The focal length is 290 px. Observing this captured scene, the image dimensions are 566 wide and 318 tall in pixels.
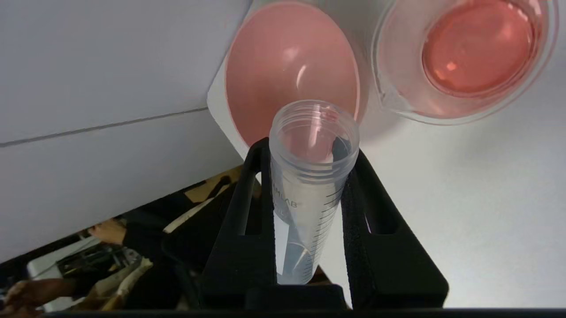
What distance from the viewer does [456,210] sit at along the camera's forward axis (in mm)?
263

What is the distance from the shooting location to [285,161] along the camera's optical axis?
10.0cm

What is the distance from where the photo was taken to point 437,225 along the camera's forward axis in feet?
0.91

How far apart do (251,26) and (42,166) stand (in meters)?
0.31

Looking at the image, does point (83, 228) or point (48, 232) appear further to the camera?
point (83, 228)

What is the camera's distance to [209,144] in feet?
2.06

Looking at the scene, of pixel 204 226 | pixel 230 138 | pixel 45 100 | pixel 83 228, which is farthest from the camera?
pixel 204 226

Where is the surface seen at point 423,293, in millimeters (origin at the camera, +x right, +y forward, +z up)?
(32, 63, -31)

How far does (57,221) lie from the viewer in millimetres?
492

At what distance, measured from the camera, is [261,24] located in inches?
10.25

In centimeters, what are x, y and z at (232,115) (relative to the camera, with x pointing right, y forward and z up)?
(-5.0, 30.3, 4.4)

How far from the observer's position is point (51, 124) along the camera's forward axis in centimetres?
30.1

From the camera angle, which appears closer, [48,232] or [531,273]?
[531,273]

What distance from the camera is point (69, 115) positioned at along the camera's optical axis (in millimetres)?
305

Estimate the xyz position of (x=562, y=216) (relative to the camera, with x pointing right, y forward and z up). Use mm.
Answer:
(216, 216, -45)

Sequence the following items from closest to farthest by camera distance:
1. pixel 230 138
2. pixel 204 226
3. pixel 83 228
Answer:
1. pixel 230 138
2. pixel 83 228
3. pixel 204 226

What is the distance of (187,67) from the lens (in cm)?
36.1

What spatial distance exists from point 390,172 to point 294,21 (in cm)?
17.6

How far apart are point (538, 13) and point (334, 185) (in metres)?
0.21

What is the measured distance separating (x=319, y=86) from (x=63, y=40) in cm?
23.4

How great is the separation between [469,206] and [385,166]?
0.08 meters

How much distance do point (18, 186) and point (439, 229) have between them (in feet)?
1.59
